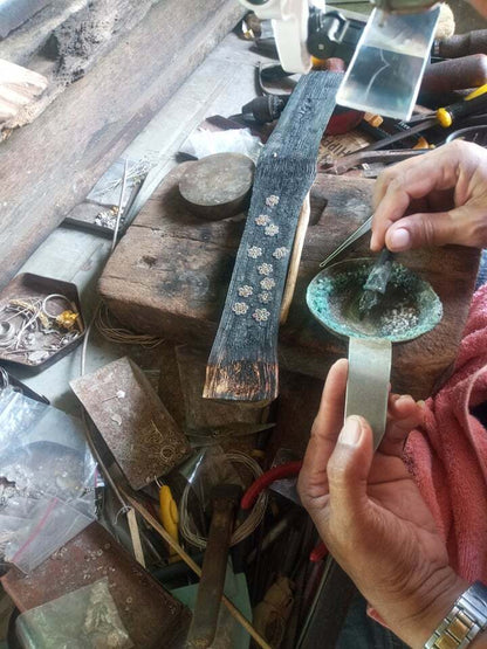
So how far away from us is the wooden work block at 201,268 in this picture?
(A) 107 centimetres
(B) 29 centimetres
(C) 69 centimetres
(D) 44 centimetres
C
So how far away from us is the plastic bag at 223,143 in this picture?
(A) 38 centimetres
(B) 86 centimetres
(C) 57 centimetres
B
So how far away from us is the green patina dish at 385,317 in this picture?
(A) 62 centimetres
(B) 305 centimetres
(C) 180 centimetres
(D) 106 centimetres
A
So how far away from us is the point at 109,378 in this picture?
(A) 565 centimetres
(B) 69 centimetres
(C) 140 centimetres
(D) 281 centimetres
B
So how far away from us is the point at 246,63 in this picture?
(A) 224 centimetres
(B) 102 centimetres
B
